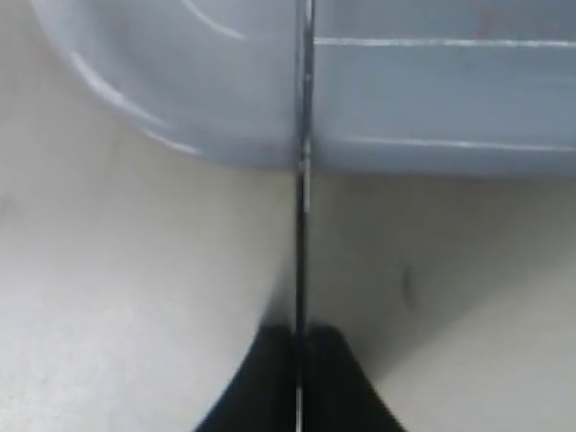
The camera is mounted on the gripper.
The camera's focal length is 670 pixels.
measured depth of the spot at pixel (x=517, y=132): 9.7 centimetres
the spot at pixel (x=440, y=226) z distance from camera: 11.5 centimetres
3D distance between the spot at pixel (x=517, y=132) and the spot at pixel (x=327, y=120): 2.8 centimetres
